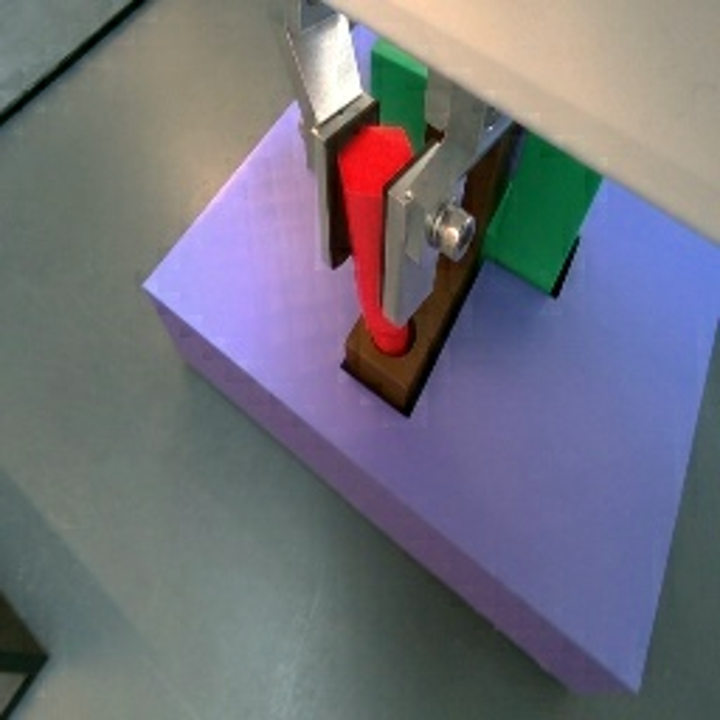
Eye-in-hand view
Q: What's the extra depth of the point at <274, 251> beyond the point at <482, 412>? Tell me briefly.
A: 35 mm, approximately.
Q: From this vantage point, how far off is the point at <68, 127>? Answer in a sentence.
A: I'd say 332 mm.
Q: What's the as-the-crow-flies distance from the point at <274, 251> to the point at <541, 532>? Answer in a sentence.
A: That's roughly 148 mm.
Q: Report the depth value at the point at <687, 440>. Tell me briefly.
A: 171 mm or so.
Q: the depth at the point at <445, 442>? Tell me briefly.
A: Close to 173 mm.
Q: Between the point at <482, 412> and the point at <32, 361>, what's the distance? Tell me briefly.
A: Estimated: 254 mm.
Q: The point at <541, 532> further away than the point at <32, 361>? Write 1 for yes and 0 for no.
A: 0
